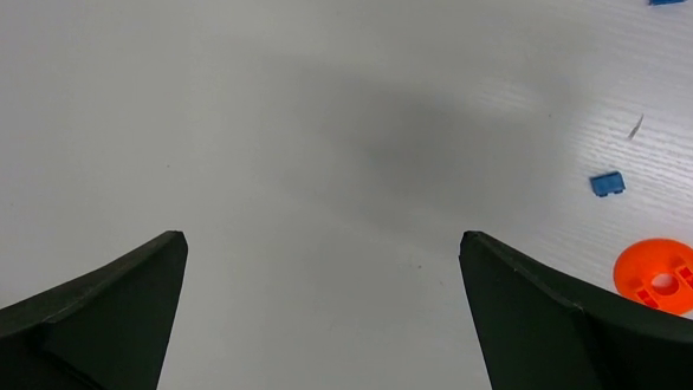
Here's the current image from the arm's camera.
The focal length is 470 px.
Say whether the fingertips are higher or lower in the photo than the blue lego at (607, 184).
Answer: Lower.
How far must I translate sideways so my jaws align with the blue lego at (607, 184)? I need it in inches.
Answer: 6.6 inches to the right.
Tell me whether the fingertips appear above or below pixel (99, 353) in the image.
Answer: Above.
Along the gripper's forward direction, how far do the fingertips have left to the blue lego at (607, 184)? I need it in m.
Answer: Approx. 0.090 metres.
